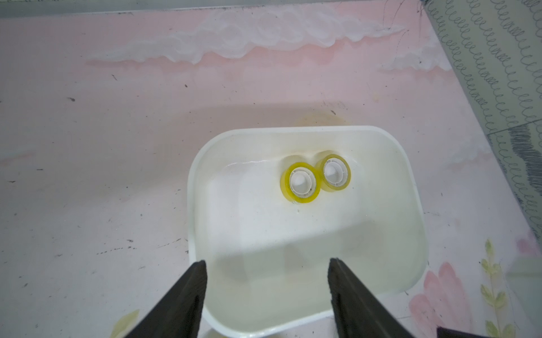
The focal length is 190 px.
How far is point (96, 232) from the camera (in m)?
0.19
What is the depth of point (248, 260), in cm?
21.7
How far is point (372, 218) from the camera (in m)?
0.27
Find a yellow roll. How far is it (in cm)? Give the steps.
Position in the image: (300, 177)
Endpoints: (286, 169), (315, 198)
Span in pixels = √((315 - 286)² + (198 - 169)²) = 41 px
True span ≈ 4.9 cm
Depth = focal length × true span / span in pixels = 190 × 4.9 / 41 = 22.7 cm
